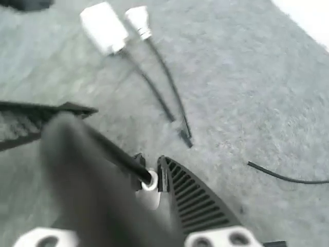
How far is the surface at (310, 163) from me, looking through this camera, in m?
about 0.28 m
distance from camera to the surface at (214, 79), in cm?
about 29 cm
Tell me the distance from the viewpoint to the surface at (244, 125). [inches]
about 11 in
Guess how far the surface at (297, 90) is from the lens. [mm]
about 319 mm
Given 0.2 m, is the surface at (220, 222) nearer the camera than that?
yes
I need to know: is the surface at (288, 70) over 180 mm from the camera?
yes
